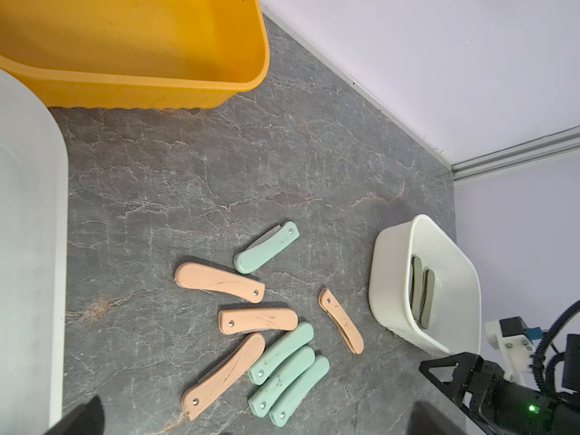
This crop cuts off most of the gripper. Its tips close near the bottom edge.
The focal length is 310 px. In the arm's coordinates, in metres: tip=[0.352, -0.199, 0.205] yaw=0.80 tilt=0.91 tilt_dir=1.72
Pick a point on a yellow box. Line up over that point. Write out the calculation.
Yellow box: pixel (107, 37)
Going straight down, the gripper lands at: (95, 359)
Error right in the image ≈ -0.015 m, ignoring height (the point only appears right of the landing spot because of the viewpoint)
Error up in the image ≈ 0.253 m
Image right, in the arm's axes = (cos(yaw), sin(yaw)) = (cos(0.80), sin(0.80)) = (0.697, 0.717)
Image up, in the arm's axes = (-sin(yaw), cos(yaw)) = (-0.717, 0.697)
Move = error right × image right + error up × image up = -0.015 × (0.697, 0.717) + 0.253 × (-0.717, 0.697) = (-0.192, 0.166) m
Goal = tip + move = (0.352, -0.199) + (-0.192, 0.166) = (0.160, -0.033) m
Distance to move = √((-0.192)² + 0.166²) = 0.254 m
Lined up before moving (within 0.02 m)? 0.254 ≥ 0.02, so no
